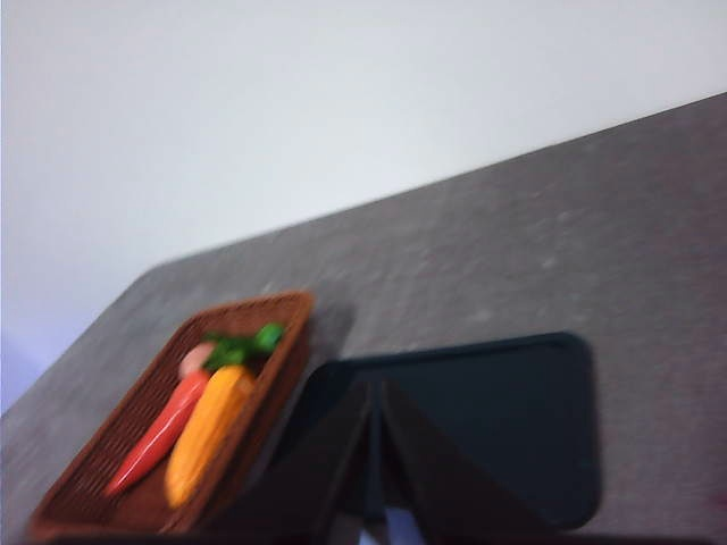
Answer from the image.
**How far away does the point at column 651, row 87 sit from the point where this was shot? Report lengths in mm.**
~632 mm

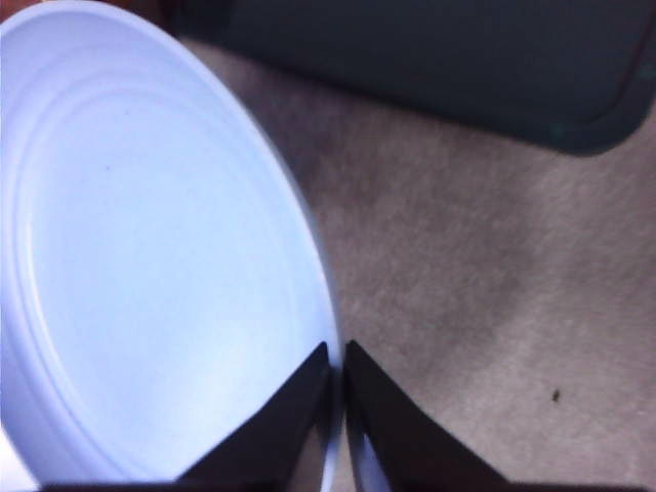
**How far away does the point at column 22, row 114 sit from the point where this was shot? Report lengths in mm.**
~167 mm

